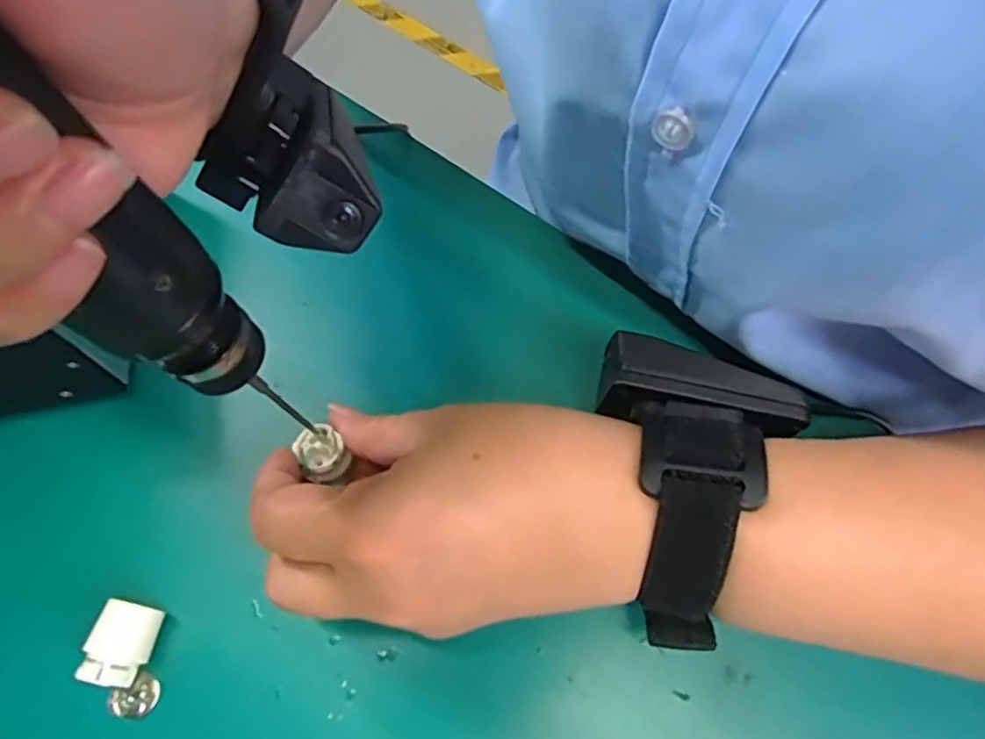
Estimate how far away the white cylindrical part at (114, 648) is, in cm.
23.8
